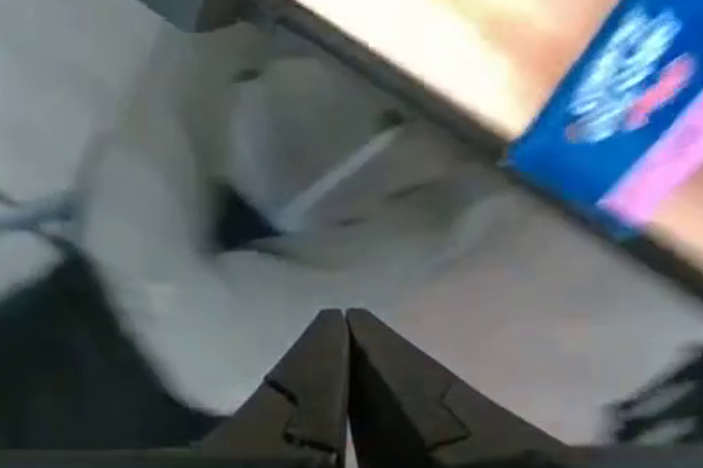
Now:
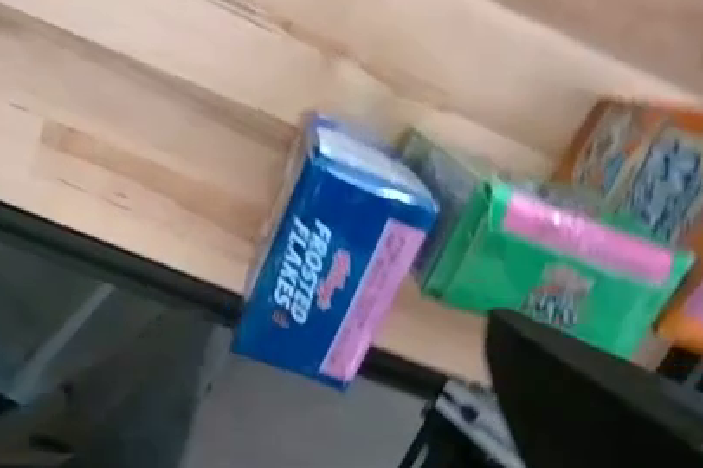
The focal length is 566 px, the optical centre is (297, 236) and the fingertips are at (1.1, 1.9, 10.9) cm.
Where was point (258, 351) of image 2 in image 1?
[538, 163]
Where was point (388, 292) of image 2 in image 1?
out of view
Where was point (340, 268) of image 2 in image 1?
[678, 74]
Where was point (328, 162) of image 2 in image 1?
out of view
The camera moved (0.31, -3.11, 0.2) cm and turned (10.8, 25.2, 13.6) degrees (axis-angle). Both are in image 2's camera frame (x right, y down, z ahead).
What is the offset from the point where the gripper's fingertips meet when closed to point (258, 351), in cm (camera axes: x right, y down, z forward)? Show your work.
Same point in image 1: (538, 163)
Lens distortion: small
Corrected for the turn = (538, 163) rotated by (-10.8, -25.2, -13.6) degrees = (267, 251)
Disparity in y = 251 − 351 = -100 px
Pixels from centre = 251 − 236 = 15 px
Depth = (focal length × move down − pixels from centre × move ahead) ÷ disparity = (566 × (-3.11) − 15 × 0.2) ÷ (-100) = (-1760.26 − 3) ÷ (-100) = -1763.26 ÷ (-100) = 17.6 cm
Right of the camera = (x − centre x) × depth ÷ focal length = (258 − 297) × 17.6 ÷ 566 = -1.2 cm
Down from the camera = (y − centre y) × depth ÷ focal length = (351 − 236) × 17.6 ÷ 566 = 3.6 cm
From the fingertips = (right, down, depth) − fingertips = (-1.2, 3.6, 17.6) − (1.1, 1.9, 10.9) = (-2.3, 1.7, 6.7) cm
Between the fingers? no
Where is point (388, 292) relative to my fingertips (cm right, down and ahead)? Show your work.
Same point in image 1: out of view, so can't triangulate
Depth ≈ 17.3 cm
Right of the camera = (x − centre x) × depth ÷ focal length = (388 − 297) × 17.3 ÷ 566 = 2.8 cm
Down from the camera = (y − centre y) × depth ÷ focal length = (292 − 236) × 17.3 ÷ 566 = 1.7 cm
From the fingertips = (right, down, depth) − fingertips = (2.8, 1.7, 17.3) − (1.1, 1.9, 10.9) = (1.7, -0.2, 6.4) cm
Between the fingers? no
